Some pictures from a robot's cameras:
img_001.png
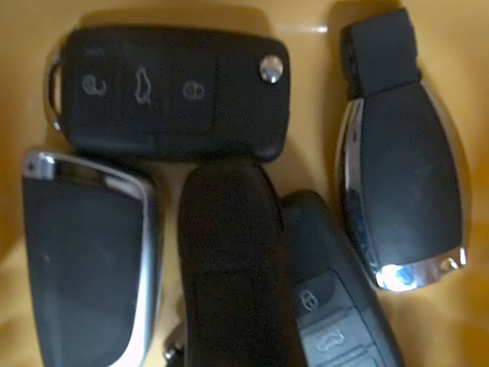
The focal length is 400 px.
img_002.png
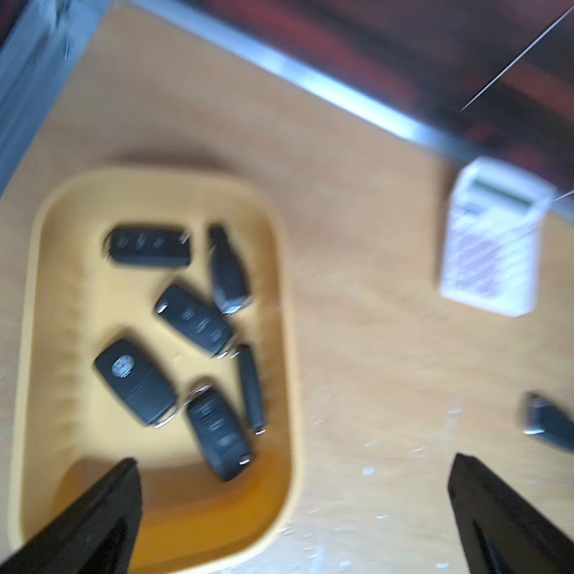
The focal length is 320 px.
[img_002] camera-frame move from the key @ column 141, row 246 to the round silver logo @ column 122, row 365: 0.2 centimeters left, 9.0 centimeters down and 2.7 centimeters back
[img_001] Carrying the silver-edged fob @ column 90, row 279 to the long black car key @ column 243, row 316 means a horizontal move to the right in the frame.
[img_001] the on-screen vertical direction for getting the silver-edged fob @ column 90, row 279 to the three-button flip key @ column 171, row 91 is up
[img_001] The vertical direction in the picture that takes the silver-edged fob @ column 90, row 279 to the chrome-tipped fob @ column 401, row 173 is up.
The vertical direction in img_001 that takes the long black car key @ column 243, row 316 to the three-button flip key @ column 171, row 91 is up.
